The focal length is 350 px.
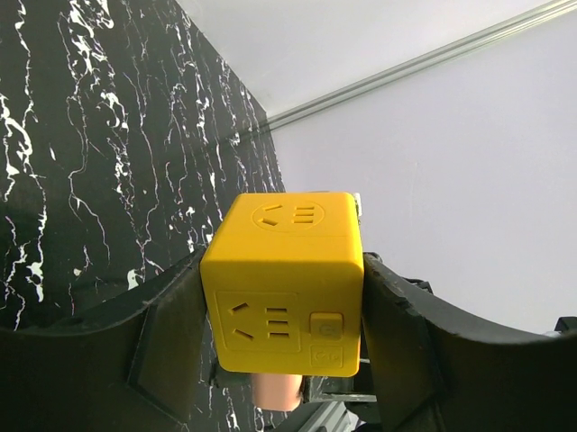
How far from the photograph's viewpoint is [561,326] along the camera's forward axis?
38.9 centimetres

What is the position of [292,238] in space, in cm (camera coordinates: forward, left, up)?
(13.2, -0.1, -0.7)

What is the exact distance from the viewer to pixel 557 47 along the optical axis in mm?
799

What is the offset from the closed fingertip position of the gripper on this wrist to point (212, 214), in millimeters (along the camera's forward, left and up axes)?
(341, 106, 26)

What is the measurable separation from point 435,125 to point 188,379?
889 millimetres

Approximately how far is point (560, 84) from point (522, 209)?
30.0 centimetres

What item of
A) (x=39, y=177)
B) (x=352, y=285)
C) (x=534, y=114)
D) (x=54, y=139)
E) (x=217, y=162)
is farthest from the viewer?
(x=534, y=114)

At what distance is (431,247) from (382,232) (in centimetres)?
11.6

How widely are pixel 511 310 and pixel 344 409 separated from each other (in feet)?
1.392

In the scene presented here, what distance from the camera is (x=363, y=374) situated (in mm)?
233

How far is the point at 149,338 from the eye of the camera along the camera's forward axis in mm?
80

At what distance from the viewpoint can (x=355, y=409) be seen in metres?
0.342

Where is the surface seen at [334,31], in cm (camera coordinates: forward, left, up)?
(75.1, -9.5, 40.6)

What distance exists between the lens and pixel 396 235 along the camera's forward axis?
2.756ft

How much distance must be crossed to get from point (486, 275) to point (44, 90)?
82.8 centimetres

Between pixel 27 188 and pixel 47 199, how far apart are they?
1.5cm

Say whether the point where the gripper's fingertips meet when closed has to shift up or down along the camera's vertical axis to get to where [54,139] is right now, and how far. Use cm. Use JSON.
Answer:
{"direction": "up", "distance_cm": 8.4}

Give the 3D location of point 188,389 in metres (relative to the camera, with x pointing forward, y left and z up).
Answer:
(0.116, 0.033, -0.056)

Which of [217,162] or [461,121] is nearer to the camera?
[217,162]

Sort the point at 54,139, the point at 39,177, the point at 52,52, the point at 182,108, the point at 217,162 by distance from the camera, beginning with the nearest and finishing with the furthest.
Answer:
the point at 39,177 → the point at 54,139 → the point at 52,52 → the point at 182,108 → the point at 217,162

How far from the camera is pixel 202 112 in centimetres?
57.1

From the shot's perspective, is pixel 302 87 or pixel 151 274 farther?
pixel 302 87

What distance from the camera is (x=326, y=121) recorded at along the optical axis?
96.4cm

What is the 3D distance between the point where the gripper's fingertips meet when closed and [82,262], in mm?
198

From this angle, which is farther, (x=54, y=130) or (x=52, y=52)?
(x=52, y=52)

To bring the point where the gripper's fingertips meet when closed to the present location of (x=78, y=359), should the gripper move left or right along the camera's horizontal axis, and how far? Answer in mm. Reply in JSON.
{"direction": "left", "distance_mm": 30}

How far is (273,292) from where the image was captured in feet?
0.408
